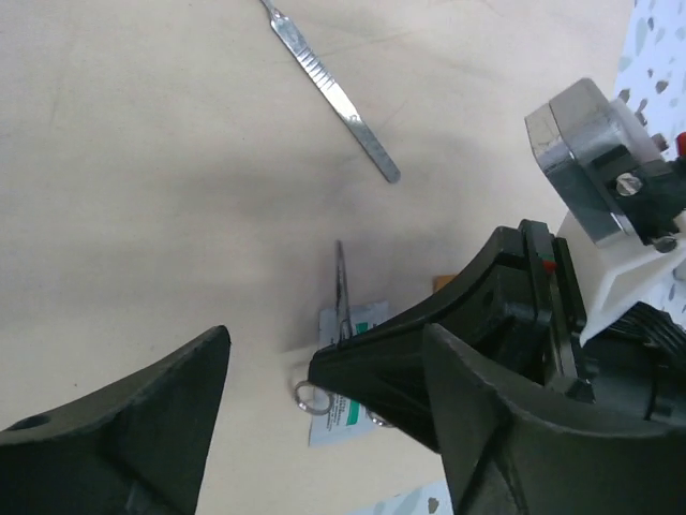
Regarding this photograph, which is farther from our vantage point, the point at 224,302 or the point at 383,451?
the point at 383,451

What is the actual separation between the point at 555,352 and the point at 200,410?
0.364 ft

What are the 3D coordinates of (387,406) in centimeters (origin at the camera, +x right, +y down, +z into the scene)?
(1.9, 7.2, 20.7)

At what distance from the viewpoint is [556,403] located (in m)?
0.080

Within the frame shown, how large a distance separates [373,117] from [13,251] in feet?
0.577

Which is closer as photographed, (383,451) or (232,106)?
(232,106)

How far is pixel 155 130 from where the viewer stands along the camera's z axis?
7.00 inches

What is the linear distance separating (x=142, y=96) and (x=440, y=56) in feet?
0.528

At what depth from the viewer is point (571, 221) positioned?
0.164 meters

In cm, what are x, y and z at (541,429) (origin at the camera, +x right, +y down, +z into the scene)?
(2.9, 2.6, 6.3)

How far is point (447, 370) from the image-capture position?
0.382 ft

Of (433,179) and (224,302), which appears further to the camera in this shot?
(433,179)

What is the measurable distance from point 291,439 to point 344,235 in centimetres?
12.8

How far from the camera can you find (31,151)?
159mm

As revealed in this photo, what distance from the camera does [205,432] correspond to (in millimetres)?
120

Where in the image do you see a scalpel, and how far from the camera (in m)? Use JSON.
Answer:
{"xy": [333, 90], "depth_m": 0.212}

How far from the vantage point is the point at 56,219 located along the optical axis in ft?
0.550

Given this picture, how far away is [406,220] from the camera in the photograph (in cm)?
25.5
